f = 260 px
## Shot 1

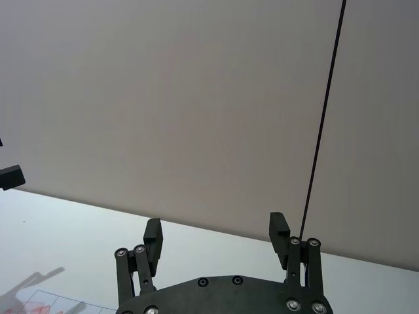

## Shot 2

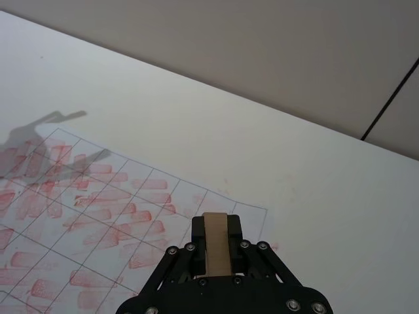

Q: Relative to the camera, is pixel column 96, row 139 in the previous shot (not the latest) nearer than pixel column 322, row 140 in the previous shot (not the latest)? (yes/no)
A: no
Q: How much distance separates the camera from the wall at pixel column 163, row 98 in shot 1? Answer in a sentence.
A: The wall at pixel column 163, row 98 in shot 1 has a depth from the camera of 44.1 cm.
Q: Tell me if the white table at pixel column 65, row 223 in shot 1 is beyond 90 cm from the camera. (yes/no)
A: no
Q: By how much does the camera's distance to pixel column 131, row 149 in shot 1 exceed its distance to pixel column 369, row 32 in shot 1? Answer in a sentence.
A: From the viewpoint, pixel column 131, row 149 in shot 1 is farther than pixel column 369, row 32 in shot 1 by approximately 16.4 cm.
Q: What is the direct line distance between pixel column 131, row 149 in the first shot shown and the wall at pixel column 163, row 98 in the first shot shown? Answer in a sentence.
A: In the real scene, pixel column 131, row 149 in the first shot shown and the wall at pixel column 163, row 98 in the first shot shown are separated by 12.4 cm, point to point.
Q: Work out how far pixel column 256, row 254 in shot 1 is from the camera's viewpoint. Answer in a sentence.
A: Pixel column 256, row 254 in shot 1 sits 42.7 cm from the camera.
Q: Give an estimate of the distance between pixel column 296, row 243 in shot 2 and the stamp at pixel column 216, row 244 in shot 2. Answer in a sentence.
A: In the real scene, pixel column 296, row 243 in shot 2 and the stamp at pixel column 216, row 244 in shot 2 are separated by 12.6 cm, point to point.
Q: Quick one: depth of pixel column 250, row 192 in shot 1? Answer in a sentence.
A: The depth at pixel column 250, row 192 in shot 1 is 46.1 cm.
